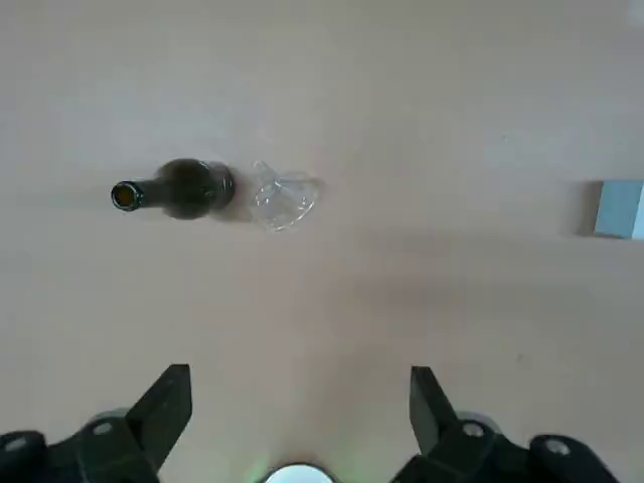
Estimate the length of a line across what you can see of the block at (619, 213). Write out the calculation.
Actual size ≈ 9.3 cm
Endpoints: (619, 180), (619, 236)
Apparent size = 236 - 180 = 56 px
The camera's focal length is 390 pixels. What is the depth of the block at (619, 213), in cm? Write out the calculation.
Distance from the camera = focal length × actual size / apparent size = 390 × 9.3 / 56 = 64.8 cm
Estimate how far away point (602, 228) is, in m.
0.659
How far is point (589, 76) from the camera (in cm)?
62.8
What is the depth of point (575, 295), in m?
0.692
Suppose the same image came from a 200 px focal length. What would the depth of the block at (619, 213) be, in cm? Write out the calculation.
Distance from the camera = focal length × actual size / apparent size = 200 × 9.3 / 56 = 33.2 cm
